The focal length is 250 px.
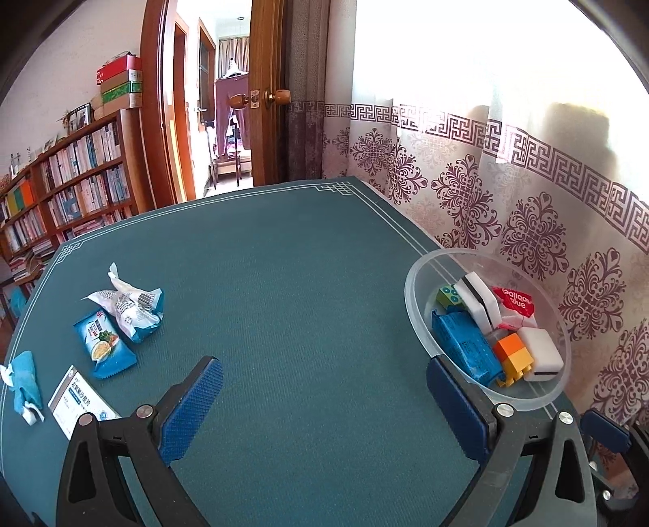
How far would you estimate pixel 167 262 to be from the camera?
1.005ft

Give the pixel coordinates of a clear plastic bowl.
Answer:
[418, 320]

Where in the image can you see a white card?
(81, 399)

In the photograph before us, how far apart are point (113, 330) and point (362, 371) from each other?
0.258 m

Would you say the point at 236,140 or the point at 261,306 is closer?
the point at 261,306

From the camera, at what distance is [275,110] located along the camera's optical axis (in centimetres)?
71.9

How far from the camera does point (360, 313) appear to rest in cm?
25.7

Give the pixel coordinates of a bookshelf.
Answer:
(69, 191)

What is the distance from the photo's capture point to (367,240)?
1.186ft

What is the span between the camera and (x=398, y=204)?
0.463 metres

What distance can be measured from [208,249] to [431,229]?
413 millimetres

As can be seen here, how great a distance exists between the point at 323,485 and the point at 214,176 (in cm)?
343.0

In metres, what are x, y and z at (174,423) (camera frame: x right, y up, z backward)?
(-0.051, -0.046, -0.063)

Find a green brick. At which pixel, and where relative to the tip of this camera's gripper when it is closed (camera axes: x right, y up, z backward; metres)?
(448,296), offset (0.137, 0.022, -0.127)

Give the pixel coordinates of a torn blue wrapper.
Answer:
(24, 383)

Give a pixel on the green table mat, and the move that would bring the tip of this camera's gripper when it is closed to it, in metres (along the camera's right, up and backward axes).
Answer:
(284, 284), offset (-0.048, 0.036, -0.154)

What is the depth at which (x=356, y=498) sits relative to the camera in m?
0.127

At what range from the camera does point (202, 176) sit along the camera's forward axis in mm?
2572

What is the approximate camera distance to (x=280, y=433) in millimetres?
163

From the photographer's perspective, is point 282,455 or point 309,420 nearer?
point 282,455

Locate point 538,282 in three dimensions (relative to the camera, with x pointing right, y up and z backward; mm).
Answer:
(323, 4, -280)

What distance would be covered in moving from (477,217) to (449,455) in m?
0.285

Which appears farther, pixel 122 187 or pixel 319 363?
pixel 122 187
